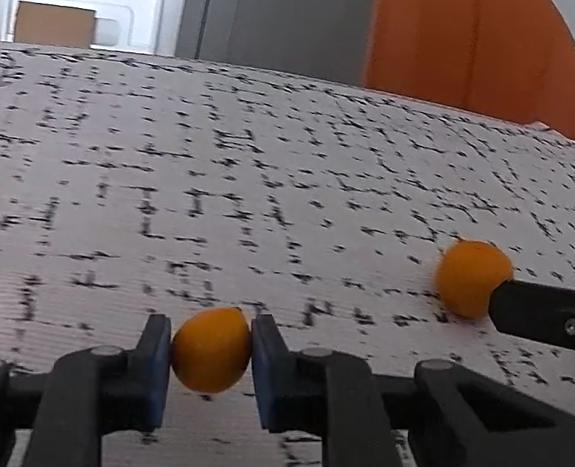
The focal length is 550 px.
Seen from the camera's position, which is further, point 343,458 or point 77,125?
point 77,125

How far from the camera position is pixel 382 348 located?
0.725ft

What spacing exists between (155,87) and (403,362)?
0.266 m

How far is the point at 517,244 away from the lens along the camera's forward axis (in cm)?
32.2

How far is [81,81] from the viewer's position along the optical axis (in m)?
0.356

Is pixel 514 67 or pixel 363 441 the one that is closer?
pixel 363 441

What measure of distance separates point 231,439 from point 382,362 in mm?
74

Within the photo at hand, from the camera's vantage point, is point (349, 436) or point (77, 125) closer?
point (349, 436)

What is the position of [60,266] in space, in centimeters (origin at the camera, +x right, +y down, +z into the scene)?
(-8.8, 1.4, 20.2)

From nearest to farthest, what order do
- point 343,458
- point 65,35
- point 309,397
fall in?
point 343,458
point 309,397
point 65,35

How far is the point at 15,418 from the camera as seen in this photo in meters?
0.084

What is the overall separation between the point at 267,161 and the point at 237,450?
7.67 inches

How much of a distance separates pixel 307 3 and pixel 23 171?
4.954ft

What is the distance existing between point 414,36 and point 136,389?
2.257ft

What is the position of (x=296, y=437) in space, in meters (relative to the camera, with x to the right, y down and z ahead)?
(0.004, 0.068, 0.175)

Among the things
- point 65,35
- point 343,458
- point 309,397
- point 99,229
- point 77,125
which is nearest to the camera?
point 343,458

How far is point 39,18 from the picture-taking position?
138.1 cm

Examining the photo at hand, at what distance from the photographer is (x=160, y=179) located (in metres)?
0.274

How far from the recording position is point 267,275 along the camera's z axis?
23.3 centimetres

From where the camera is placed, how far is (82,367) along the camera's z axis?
0.297 ft

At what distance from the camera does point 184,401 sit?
17.3cm

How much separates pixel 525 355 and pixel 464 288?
48mm

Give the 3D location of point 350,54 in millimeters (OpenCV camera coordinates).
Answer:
(215, -577, 1719)
